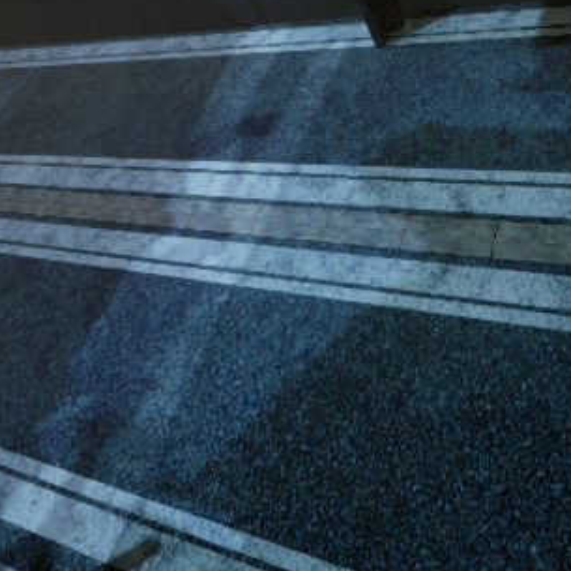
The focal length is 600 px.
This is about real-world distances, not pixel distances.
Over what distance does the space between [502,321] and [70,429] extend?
5.90m

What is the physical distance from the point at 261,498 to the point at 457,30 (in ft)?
25.5

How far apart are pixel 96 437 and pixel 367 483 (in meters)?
3.84

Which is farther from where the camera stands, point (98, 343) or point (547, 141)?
point (98, 343)

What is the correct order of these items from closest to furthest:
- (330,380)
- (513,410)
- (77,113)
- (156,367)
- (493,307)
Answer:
1. (513,410)
2. (493,307)
3. (330,380)
4. (156,367)
5. (77,113)

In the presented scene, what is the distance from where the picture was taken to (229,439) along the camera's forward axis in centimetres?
781

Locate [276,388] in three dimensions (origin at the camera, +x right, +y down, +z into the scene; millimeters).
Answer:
(-46, 1207, 7848)

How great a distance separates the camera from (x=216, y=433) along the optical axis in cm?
794

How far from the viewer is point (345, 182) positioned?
9.00 meters

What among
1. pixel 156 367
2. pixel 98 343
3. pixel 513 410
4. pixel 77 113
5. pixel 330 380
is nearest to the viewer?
pixel 513 410

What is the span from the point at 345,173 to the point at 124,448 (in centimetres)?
473

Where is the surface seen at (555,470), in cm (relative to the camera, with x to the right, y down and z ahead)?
(268, 180, 592)

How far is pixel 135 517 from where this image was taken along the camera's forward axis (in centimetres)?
790

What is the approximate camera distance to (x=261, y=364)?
812cm

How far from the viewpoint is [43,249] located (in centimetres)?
1135

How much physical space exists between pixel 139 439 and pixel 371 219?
4.09 m

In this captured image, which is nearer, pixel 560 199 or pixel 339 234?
pixel 560 199

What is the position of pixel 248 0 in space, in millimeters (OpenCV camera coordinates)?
(-759, -5821, 11733)

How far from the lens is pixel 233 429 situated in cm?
786

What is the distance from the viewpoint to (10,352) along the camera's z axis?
33.9 feet

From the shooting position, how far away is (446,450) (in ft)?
21.4

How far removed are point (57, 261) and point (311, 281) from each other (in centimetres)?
496
